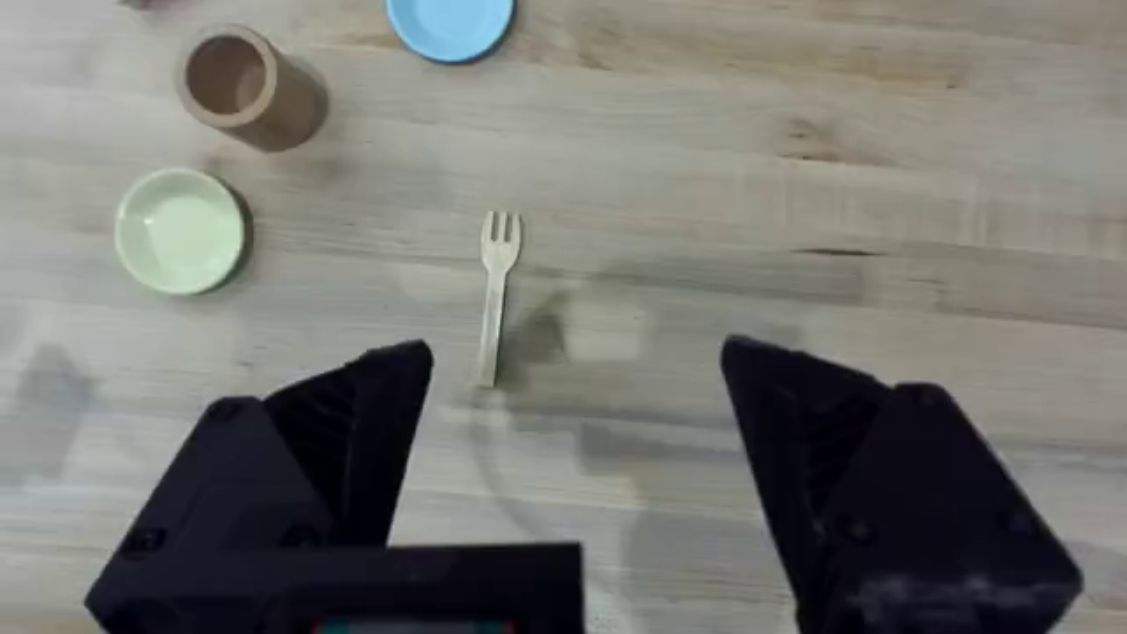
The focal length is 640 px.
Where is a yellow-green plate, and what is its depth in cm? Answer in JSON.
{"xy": [178, 229], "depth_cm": 40.9}
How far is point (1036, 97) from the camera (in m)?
0.415
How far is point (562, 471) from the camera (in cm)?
41.4
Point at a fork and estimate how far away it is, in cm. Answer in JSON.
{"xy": [502, 222], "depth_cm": 41.1}
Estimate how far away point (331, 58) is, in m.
0.414
